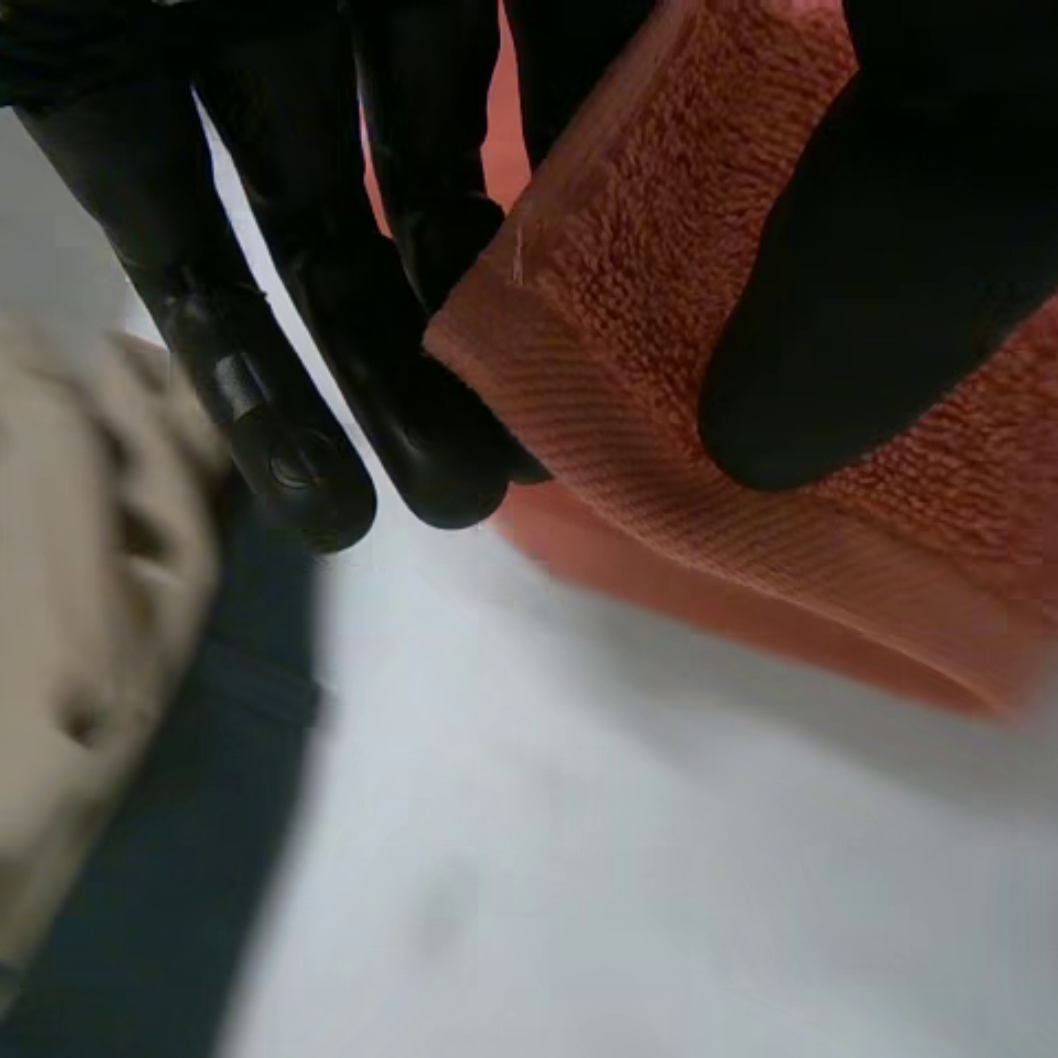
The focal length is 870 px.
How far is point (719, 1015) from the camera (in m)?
0.160
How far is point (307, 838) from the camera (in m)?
0.261
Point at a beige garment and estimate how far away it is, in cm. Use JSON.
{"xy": [56, 534], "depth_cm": 25.6}
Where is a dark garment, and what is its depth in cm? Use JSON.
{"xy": [131, 979], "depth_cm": 25.4}
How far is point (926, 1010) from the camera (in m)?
0.140
